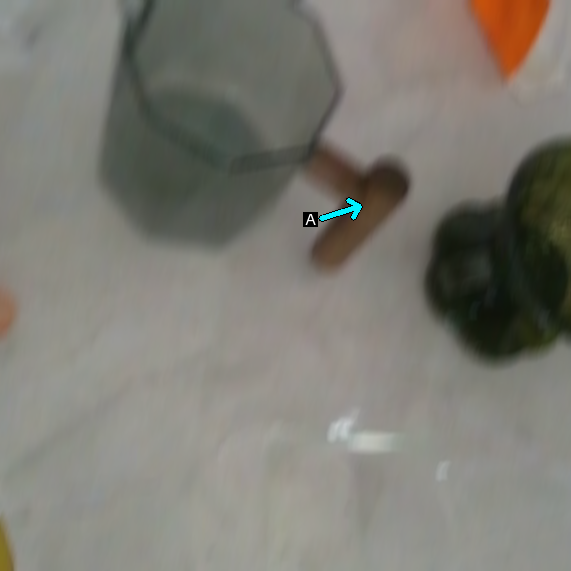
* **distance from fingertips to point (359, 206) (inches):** 7.5
